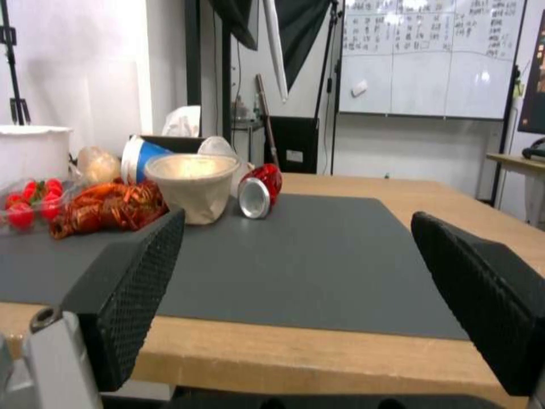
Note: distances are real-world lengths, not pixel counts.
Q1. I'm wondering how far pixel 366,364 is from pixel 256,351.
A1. 83 millimeters

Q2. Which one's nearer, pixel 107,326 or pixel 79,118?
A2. pixel 107,326

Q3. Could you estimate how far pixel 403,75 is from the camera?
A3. 2453 millimeters

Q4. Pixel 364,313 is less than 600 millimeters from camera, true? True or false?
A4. true

